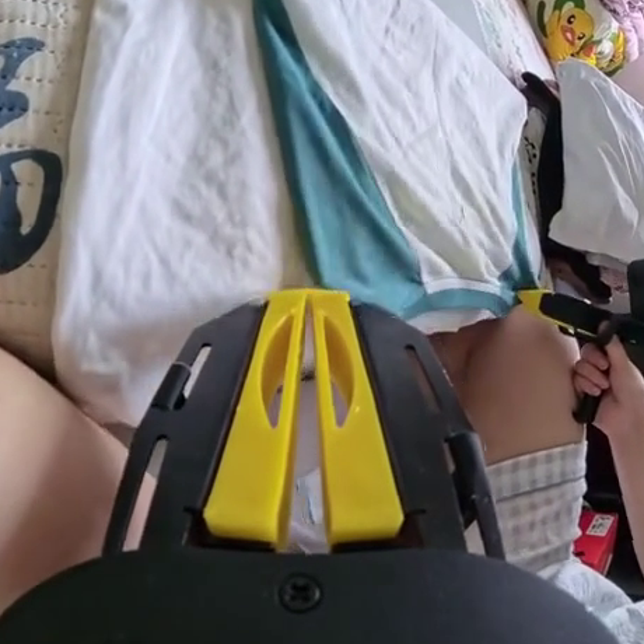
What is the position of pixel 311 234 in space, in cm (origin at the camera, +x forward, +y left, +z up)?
(19.3, 0.5, 4.4)

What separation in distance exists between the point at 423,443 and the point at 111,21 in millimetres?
186

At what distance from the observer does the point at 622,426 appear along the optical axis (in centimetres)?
35.5

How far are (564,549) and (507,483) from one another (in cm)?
11.9

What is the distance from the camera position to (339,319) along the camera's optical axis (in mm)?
111

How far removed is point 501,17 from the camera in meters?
0.624

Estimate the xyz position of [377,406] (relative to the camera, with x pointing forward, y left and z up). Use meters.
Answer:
(0.085, -0.012, -0.019)

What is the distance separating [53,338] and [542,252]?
0.645m

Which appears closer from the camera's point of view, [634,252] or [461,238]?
[461,238]

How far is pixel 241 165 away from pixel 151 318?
78 millimetres

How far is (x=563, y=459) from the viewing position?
39.8 centimetres

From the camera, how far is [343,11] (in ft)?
0.712

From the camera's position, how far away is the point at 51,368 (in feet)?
0.431

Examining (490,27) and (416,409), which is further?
(490,27)

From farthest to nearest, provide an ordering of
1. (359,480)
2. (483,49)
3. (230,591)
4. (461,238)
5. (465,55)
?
(483,49)
(465,55)
(461,238)
(359,480)
(230,591)

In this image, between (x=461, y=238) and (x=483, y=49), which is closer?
(x=461, y=238)

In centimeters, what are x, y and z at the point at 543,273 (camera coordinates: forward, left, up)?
(57.9, -36.3, 7.2)

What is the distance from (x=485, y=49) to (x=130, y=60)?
553 millimetres

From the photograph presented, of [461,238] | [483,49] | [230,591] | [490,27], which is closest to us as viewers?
[230,591]

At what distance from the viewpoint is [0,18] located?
9.0 cm

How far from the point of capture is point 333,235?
0.672ft

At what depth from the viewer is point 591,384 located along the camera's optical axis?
0.384m

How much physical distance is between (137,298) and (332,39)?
19.2cm
